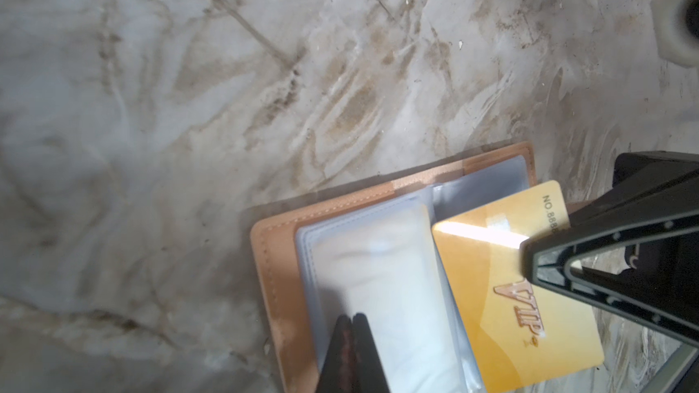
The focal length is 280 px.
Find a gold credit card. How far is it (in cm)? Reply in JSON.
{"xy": [534, 339], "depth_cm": 12.5}
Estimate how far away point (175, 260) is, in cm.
8.2
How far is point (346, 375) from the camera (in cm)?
6.8
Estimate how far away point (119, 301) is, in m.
0.076
